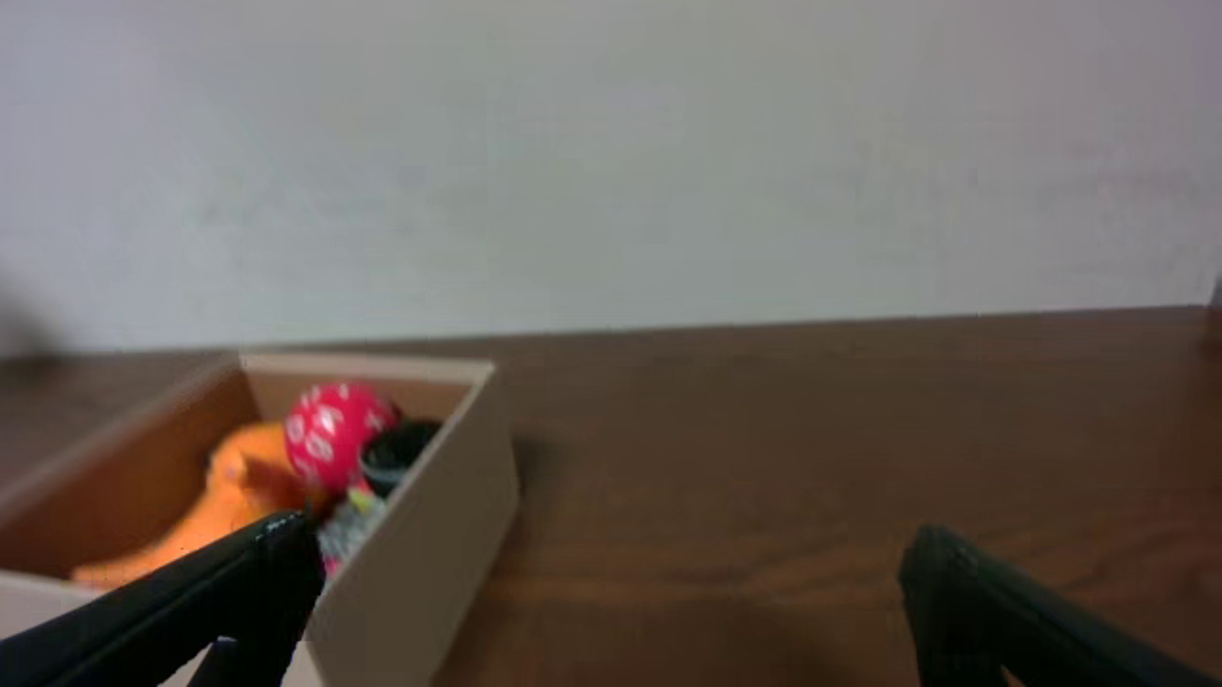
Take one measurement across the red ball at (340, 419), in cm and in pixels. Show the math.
Real size ≈ 5.8 cm
Opposite edges: (304, 478), (362, 386)
Size in pixels = sqrt((362 - 304)^2 + (478 - 386)^2) = 109 px
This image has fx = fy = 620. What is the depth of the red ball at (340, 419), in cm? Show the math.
Depth = focal length * real size / size in pixels = 620 * 5.8 / 109 = 33.0 cm
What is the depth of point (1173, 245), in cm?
57.9
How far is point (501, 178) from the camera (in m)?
0.583
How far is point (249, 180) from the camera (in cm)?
59.6
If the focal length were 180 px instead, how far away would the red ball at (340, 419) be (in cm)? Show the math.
Depth = focal length * real size / size in pixels = 180 * 5.8 / 109 = 9.6 cm
